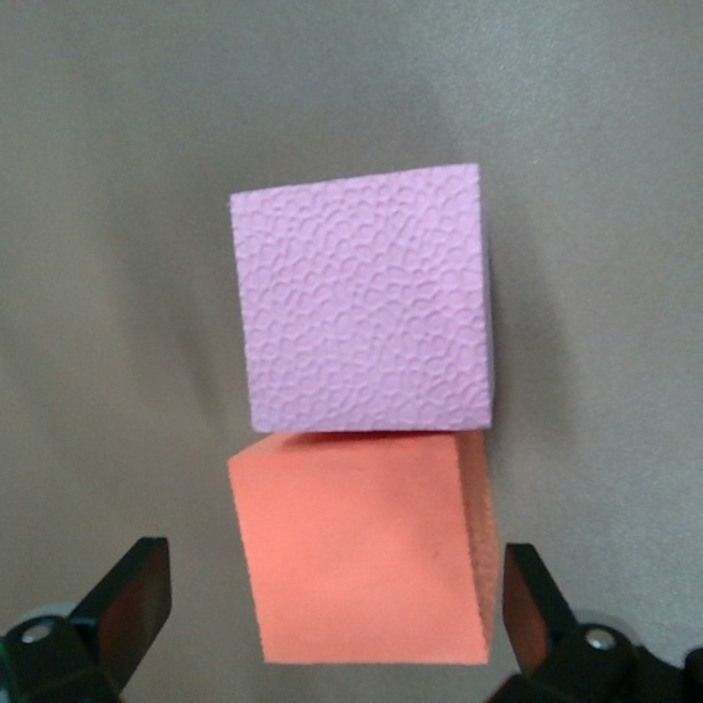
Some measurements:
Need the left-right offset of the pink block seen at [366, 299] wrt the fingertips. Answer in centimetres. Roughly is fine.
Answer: 1 cm to the right
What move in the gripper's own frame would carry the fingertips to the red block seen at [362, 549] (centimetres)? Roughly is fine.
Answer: 1 cm to the right; 1 cm up; 2 cm back
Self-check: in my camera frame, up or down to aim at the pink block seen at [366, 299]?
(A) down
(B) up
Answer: B
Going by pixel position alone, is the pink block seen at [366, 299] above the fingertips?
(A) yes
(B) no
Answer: A
